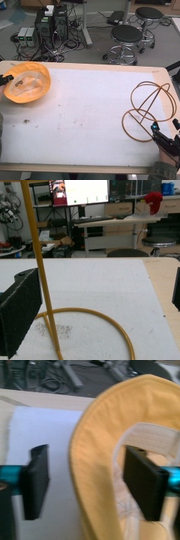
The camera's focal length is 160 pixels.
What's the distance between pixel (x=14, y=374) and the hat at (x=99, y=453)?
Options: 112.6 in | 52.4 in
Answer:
52.4 in
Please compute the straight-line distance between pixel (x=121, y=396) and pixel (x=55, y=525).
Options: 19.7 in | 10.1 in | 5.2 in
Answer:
5.2 in
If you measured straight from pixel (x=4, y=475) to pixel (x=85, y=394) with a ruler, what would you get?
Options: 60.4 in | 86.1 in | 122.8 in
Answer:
60.4 in
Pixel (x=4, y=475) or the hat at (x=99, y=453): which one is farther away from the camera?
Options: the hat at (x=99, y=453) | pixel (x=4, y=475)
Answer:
the hat at (x=99, y=453)
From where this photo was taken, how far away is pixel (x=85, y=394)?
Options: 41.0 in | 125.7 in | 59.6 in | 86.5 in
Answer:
59.6 in
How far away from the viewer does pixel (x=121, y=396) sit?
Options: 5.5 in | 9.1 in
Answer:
5.5 in
